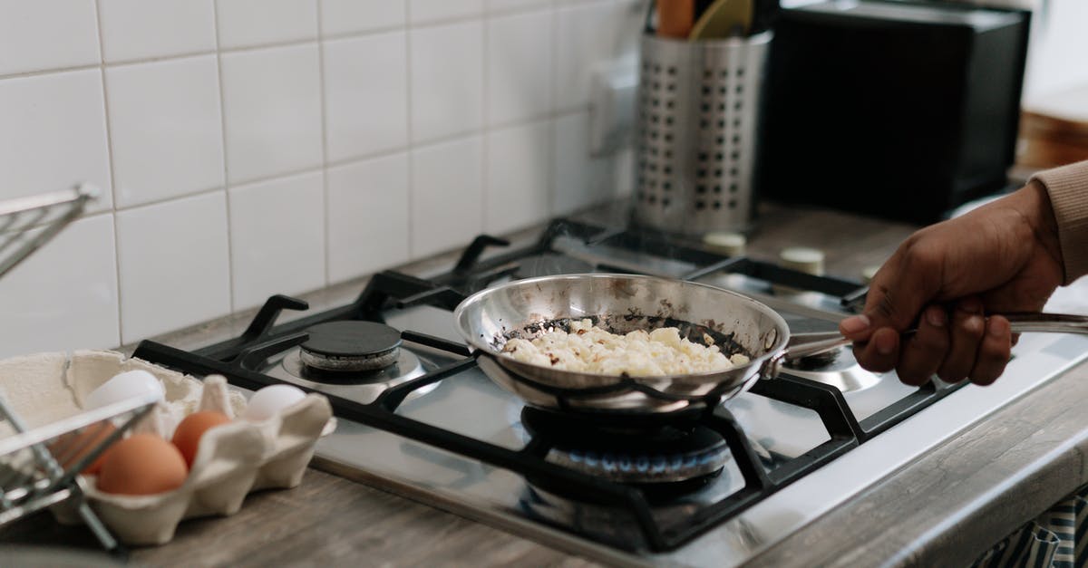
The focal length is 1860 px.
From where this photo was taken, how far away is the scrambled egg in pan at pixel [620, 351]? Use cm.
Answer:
109.2 centimeters
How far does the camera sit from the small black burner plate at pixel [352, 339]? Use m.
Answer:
1.196 meters
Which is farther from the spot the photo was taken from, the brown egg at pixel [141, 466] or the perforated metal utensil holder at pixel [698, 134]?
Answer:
the perforated metal utensil holder
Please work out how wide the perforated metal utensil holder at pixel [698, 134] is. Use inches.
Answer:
3.8 inches
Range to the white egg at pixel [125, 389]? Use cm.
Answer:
102.2 centimeters
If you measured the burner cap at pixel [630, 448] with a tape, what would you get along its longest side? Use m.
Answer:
0.117 meters
